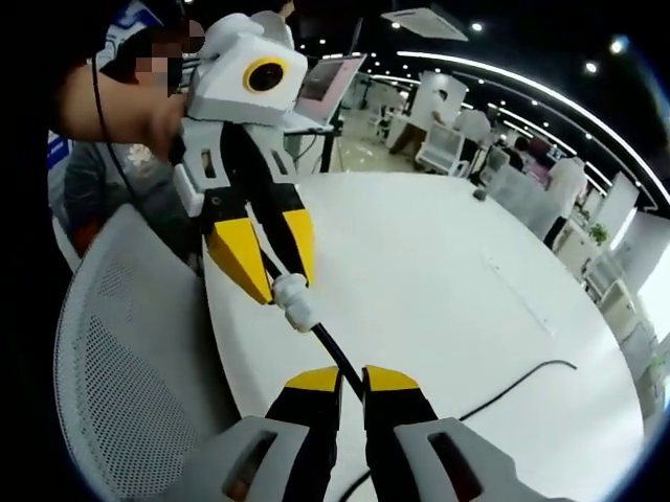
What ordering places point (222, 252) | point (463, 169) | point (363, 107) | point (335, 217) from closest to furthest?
point (222, 252) → point (335, 217) → point (463, 169) → point (363, 107)

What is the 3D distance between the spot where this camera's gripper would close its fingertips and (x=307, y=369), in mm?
139

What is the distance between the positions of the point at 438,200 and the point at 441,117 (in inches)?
117.14

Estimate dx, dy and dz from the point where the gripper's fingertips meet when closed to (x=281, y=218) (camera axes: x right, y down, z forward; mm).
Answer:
(-41, -86, 0)

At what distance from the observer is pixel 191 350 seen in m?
0.21

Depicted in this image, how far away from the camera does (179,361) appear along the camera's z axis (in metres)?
0.18

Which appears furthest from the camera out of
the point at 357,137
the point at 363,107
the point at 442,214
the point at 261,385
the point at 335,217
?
the point at 363,107

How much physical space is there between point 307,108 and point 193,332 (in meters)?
0.71

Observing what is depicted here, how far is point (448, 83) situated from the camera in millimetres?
3632

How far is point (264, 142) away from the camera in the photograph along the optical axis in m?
0.13

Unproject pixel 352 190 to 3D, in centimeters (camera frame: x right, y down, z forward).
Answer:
(2.3, -19.0, 59.3)

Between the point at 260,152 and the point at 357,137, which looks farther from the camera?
the point at 357,137

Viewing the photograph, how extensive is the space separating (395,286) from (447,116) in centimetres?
365.3

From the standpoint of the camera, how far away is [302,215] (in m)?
0.13

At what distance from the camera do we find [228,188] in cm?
10.6

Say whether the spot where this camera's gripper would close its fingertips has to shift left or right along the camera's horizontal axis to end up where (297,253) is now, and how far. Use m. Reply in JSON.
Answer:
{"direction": "left", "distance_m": 0.030}

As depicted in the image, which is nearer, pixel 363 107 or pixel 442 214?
pixel 442 214

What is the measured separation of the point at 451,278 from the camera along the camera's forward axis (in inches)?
15.98

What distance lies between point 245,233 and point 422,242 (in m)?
0.44

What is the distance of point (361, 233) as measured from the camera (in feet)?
1.49

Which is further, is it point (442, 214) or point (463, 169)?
point (463, 169)

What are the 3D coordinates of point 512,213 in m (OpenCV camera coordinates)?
(0.919, -0.249, 0.935)

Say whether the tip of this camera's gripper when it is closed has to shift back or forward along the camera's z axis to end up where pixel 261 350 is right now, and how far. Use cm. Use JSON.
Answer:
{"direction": "forward", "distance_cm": 11.6}

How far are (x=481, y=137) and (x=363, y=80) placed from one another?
12.842ft

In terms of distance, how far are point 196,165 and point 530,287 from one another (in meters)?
0.71

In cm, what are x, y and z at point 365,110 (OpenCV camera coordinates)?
(54.9, -374.3, 462.9)

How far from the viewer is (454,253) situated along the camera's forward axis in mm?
473
